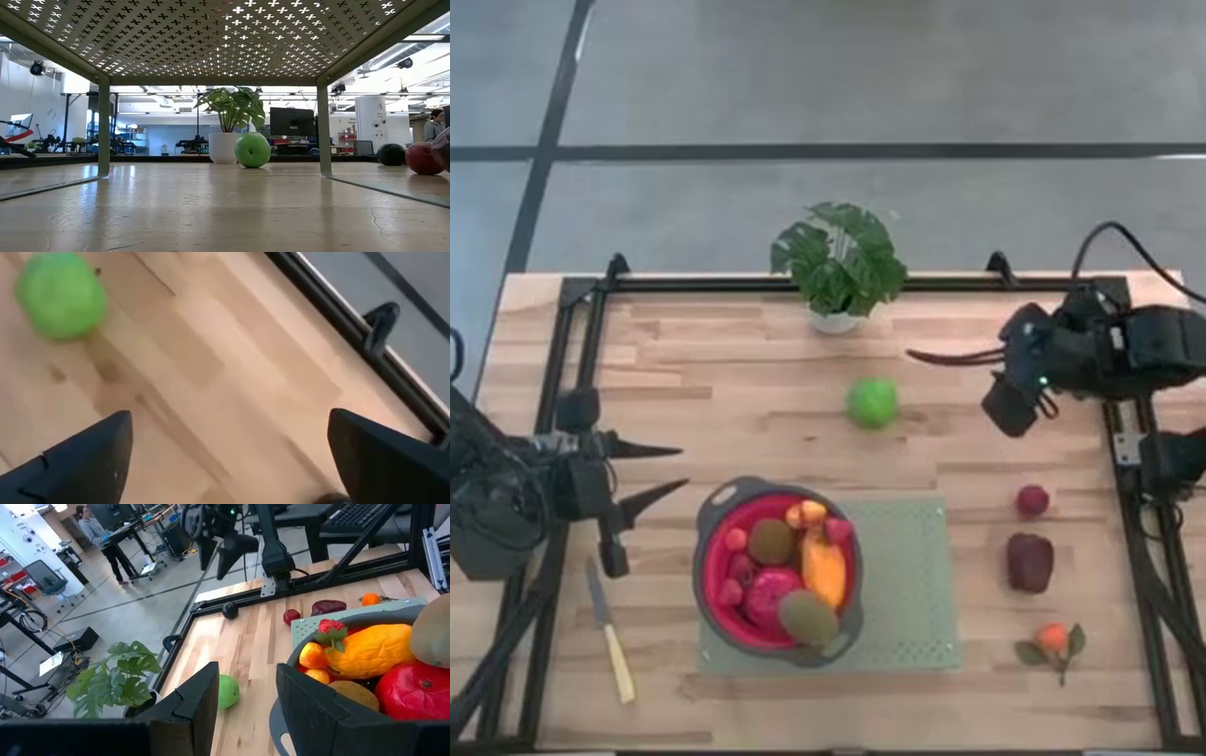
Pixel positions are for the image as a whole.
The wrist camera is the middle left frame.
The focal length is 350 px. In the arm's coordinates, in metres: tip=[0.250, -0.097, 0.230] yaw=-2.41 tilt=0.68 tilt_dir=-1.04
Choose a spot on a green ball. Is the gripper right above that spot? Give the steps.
Green ball: at (59, 291)
Going straight down, the gripper lands at: (175, 461)
Error right in the image ≈ -0.107 m
Error up in the image ≈ 0.131 m
Image right, in the arm's axes = (cos(yaw), sin(yaw)) = (cos(-2.41), sin(-2.41)) = (-0.744, -0.668)
Image up, in the arm's axes = (-sin(yaw), cos(yaw)) = (0.668, -0.744)
Move = error right × image right + error up × image up = -0.107 × (-0.744, -0.668) + 0.131 × (0.668, -0.744) = (0.167, -0.026) m
New position = tip + move = (0.250, -0.097) + (0.167, -0.026) = (0.417, -0.123) m
Distance to move = √(0.167² + (-0.026)²) = 0.169 m
Lined up (within 0.02 m)? 0.169 ≥ 0.02, so no
